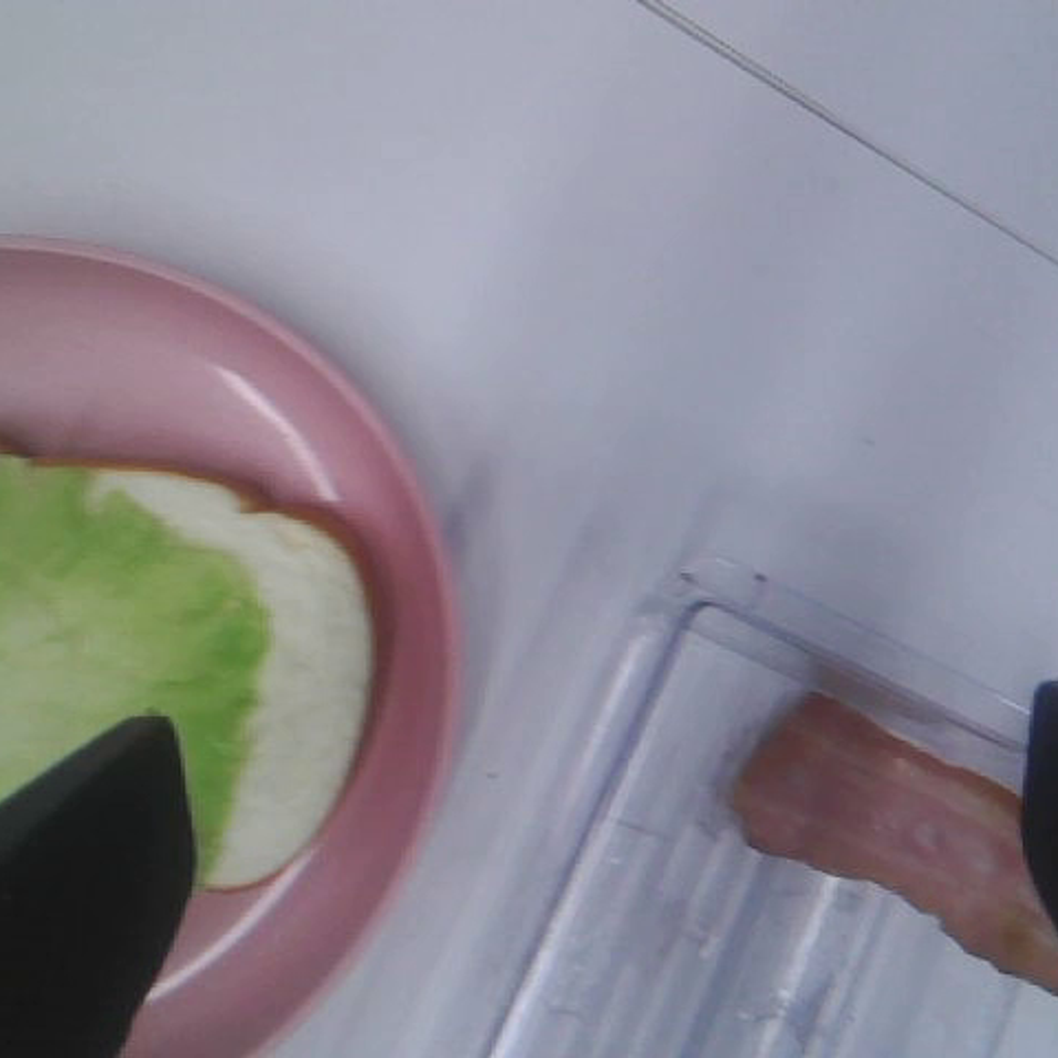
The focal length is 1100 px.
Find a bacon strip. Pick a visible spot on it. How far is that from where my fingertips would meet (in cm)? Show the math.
Where the fingertips would meet: at (595, 777), depth ≈ 12.0 cm
Bacon strip: at (836, 794), depth ≈ 33.2 cm
Ahead = object depth - fingertip depth = 33.2 - 12.0 = 21.2 cm
Right of the fingertips ≈ 7.3 cm
Down from the fingertips ≈ 6.0 cm
Total distance = sqrt(ahead^2 + right^2 + down^2) = sqrt(21.2^2 + 7.3^2 + 6.0^2) = 23.2 cm
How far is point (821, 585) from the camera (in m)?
0.342
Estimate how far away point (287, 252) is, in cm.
29.8
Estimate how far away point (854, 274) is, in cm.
34.8
